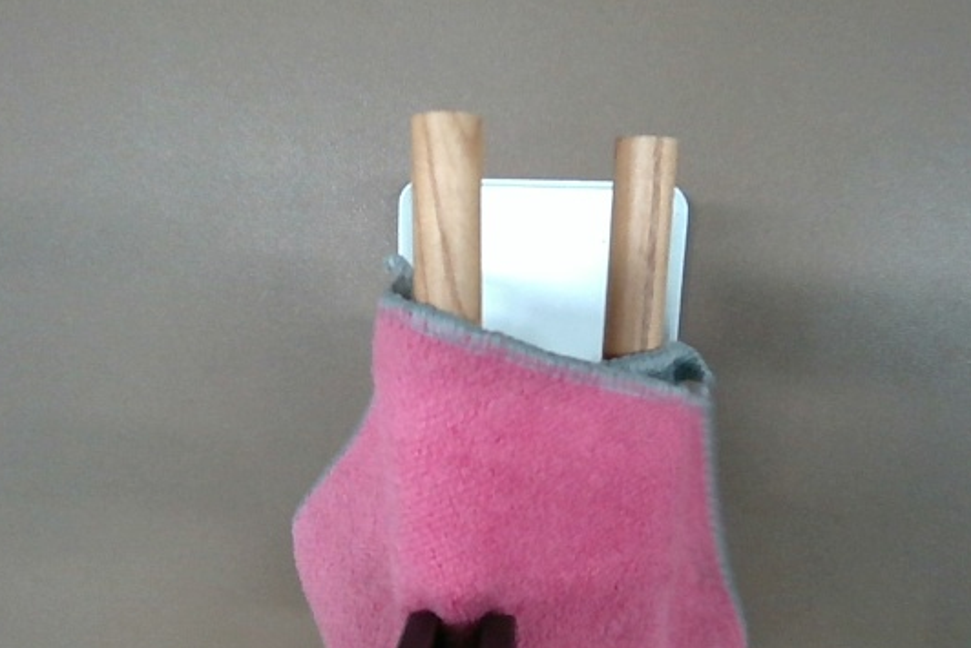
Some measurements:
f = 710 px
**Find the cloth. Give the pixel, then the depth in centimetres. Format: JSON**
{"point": [537, 499], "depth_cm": 16}

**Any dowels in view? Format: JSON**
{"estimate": true}

